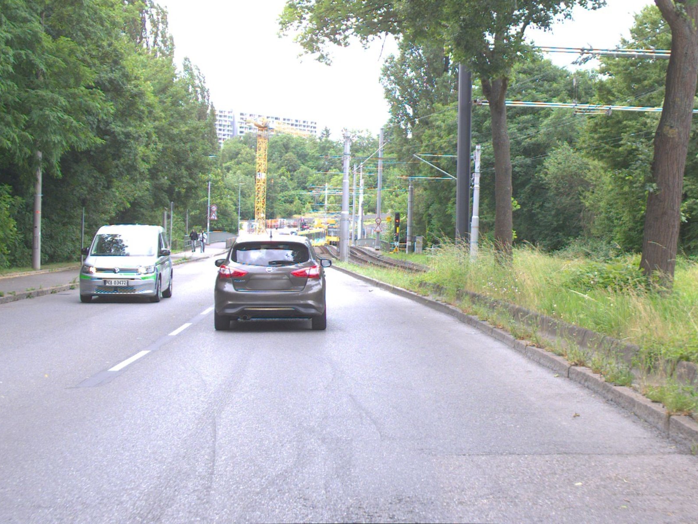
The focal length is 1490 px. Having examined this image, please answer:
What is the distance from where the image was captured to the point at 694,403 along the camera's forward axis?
11.4m

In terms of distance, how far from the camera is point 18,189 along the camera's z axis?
5104 cm

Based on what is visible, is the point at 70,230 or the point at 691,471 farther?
the point at 70,230

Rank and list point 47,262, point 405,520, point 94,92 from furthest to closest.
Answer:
point 47,262 > point 94,92 > point 405,520

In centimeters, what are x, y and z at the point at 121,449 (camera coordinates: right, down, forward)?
(-160, 131, 1052)

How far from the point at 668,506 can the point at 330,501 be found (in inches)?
76.9

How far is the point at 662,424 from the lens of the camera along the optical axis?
11.9m

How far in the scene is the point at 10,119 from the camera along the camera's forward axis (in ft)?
132

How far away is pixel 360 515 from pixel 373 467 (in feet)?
5.44

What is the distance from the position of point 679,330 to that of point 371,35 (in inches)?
684

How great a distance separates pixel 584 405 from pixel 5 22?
23548 millimetres

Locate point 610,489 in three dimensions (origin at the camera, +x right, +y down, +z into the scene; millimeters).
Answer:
(1597, 1380, 9117)

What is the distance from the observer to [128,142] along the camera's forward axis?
5231 centimetres

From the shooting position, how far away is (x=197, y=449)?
10.6m

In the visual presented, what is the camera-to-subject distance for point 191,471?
9.59m

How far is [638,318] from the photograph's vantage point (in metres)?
16.1

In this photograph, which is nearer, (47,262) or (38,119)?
(38,119)

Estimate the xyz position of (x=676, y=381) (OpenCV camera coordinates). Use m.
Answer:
(2.90, 1.05, 13.19)

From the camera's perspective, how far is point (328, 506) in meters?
8.50

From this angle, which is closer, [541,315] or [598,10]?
[541,315]

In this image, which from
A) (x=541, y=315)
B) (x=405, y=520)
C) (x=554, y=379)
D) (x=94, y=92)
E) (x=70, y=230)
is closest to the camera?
(x=405, y=520)

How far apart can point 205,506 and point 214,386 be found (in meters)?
6.68

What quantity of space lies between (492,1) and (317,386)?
12552 mm
